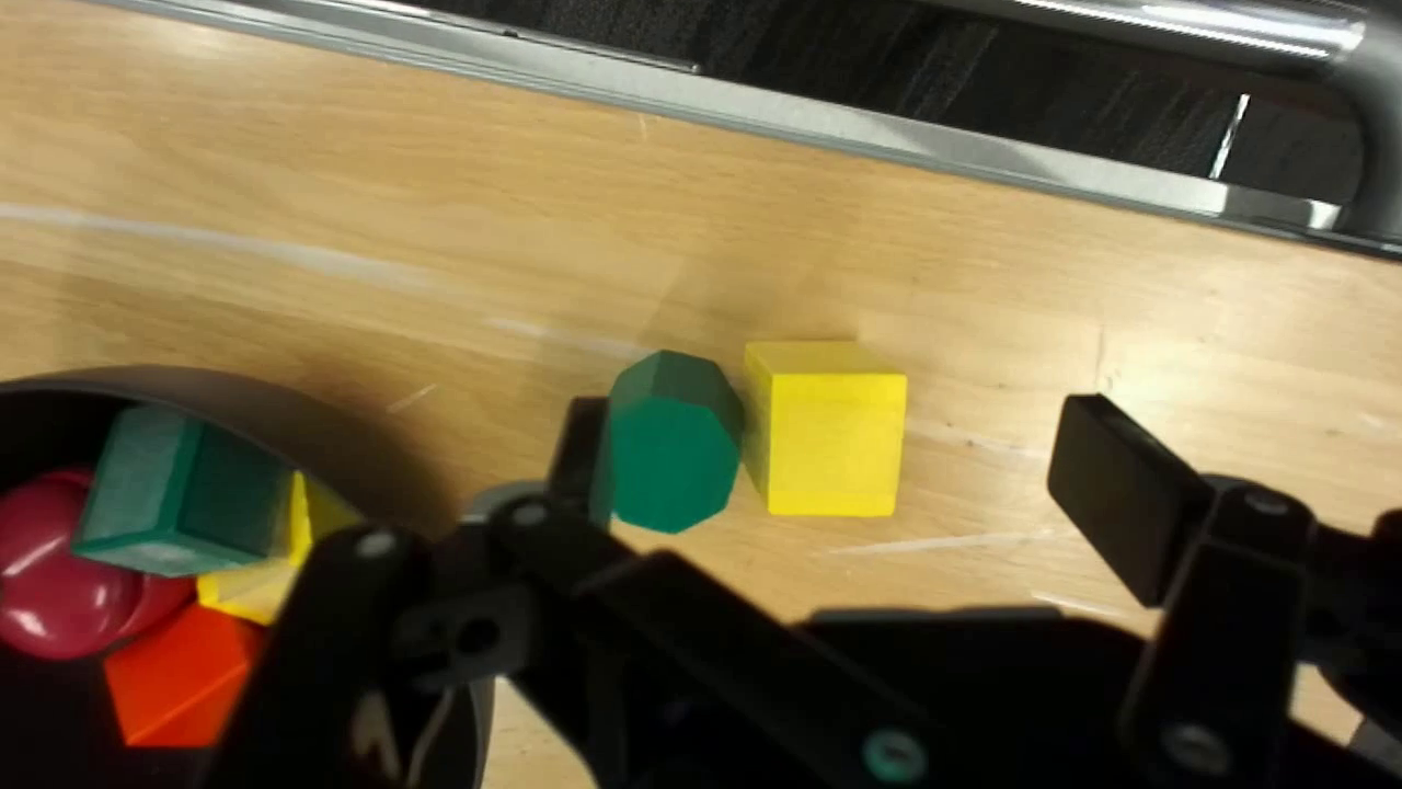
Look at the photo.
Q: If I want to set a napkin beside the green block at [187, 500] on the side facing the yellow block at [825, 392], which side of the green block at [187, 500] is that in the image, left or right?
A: right
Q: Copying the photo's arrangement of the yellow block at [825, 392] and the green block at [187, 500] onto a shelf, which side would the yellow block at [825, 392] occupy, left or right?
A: right
